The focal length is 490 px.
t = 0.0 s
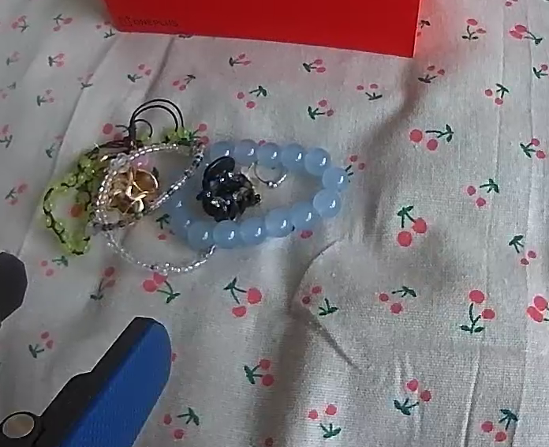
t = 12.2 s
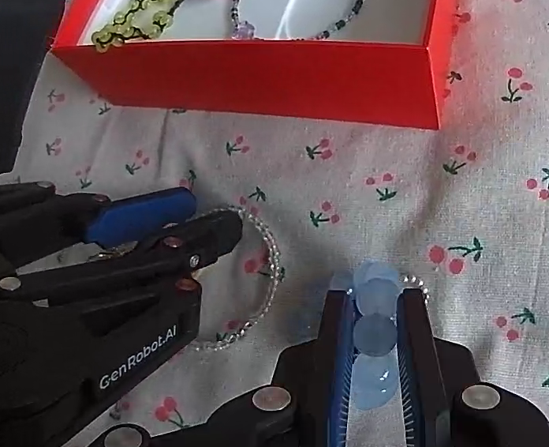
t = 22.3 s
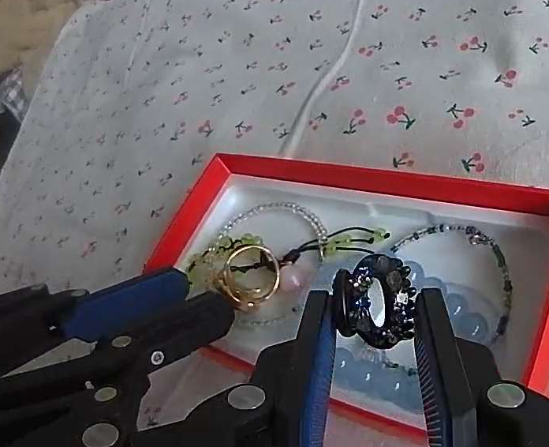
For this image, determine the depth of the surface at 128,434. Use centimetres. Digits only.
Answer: 7.7
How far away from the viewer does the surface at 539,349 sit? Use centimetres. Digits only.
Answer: 12.0
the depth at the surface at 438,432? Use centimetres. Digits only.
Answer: 7.5
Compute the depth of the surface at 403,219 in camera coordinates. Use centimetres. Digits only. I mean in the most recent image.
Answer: 19.2
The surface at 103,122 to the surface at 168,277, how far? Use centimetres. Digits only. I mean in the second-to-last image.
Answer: 13.6
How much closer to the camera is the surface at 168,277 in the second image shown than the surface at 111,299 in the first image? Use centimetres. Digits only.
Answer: 4.9
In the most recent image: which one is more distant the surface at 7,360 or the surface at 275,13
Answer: surface at 275,13
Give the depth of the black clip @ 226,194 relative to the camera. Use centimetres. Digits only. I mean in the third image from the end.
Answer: 20.4
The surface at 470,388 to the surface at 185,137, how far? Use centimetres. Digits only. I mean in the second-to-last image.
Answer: 18.2
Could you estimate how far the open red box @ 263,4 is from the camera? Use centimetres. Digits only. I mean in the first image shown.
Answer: 21.9
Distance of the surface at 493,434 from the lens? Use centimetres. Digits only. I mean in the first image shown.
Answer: 14.6
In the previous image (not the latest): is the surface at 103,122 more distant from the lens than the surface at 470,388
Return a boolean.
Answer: True
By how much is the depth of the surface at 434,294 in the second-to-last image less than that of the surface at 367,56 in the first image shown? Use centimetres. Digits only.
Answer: 6.7
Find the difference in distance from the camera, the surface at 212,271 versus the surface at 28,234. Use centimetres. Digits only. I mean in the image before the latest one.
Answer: 3.1
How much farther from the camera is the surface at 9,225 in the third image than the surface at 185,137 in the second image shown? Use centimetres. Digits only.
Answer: 23.9
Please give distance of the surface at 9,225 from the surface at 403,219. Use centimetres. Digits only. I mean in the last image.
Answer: 43.6
